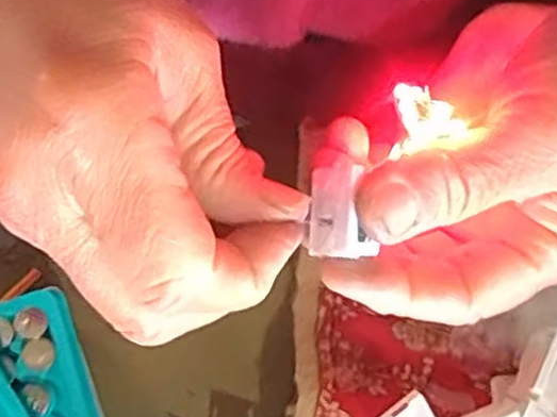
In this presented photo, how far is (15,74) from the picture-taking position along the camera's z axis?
0.181 meters

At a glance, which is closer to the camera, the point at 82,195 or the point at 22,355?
the point at 82,195

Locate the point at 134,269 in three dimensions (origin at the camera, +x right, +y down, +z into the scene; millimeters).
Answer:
(-34, 15, 180)

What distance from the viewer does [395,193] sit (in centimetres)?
21.1

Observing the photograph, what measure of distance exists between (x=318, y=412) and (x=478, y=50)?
0.456ft

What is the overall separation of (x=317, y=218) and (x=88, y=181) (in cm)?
7.6

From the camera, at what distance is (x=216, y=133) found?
20.7 centimetres

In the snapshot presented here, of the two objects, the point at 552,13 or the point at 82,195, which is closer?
the point at 82,195

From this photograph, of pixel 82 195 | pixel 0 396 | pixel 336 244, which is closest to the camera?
pixel 82 195

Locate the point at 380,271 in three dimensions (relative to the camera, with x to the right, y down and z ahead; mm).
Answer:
(30, 19, 219)

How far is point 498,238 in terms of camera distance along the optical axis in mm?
241

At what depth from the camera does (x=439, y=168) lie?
21.2 cm

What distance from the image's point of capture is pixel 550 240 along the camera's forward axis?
9.21 inches

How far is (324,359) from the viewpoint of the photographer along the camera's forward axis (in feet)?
0.925

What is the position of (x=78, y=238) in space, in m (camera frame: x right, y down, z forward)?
(-0.050, 0.008, 0.187)

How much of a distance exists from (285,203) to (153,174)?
0.152ft

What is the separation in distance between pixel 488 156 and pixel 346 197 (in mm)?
42

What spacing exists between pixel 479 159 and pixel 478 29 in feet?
0.218

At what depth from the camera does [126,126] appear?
6.83 inches

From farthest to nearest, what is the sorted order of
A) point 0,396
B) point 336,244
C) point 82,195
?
point 0,396 > point 336,244 > point 82,195

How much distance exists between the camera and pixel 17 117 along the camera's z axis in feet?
0.577

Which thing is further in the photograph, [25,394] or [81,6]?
[25,394]

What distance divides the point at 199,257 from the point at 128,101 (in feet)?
0.132
